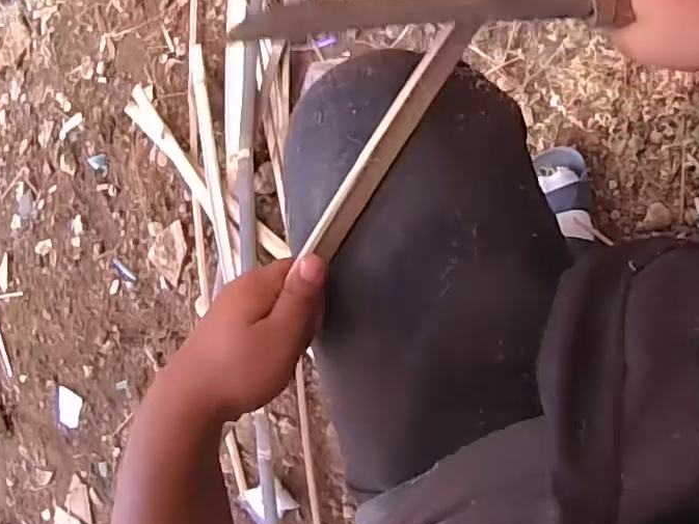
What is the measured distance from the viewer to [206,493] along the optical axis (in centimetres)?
38.1

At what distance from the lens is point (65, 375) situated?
1167 millimetres

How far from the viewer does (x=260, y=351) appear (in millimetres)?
374

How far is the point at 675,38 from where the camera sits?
308 millimetres

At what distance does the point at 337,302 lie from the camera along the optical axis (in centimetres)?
42.6

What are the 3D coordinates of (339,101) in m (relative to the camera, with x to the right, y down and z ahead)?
(-0.008, -0.104, 0.410)

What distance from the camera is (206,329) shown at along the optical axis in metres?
0.384

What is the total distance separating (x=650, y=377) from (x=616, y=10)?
8.44 inches

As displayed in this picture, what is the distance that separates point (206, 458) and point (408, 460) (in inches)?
5.45

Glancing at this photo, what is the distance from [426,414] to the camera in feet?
1.360

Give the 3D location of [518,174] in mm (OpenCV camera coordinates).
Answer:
(118, -61, 435)

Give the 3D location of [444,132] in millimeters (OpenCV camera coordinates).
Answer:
(58, -80, 388)

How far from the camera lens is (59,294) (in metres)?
1.163

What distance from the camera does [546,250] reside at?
17.65 inches
